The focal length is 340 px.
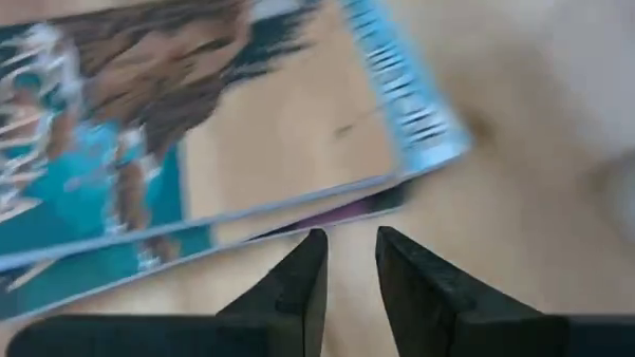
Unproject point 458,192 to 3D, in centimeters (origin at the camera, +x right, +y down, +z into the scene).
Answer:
(8.3, 0.9, 20.2)

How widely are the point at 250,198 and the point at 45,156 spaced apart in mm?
106

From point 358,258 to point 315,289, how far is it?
12.4 centimetres

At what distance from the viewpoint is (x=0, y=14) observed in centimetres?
24.7

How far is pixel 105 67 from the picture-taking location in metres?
0.19

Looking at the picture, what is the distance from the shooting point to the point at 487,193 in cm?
20.2

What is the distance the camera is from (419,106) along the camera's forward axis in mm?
205

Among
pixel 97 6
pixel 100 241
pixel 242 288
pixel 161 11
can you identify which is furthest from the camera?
pixel 97 6

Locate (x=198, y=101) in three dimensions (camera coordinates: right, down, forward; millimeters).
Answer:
(-64, -41, 185)

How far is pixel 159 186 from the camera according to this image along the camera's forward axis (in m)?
0.17

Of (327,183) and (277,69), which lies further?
(277,69)

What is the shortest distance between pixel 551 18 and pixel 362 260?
0.759ft

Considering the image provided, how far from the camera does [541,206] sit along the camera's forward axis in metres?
0.20

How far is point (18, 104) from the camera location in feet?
0.60

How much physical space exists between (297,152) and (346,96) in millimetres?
43

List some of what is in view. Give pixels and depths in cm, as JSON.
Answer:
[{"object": "teal cover", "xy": [116, 170], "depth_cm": 16.9}]

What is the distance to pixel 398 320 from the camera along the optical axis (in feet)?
0.28

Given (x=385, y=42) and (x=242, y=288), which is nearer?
(x=242, y=288)
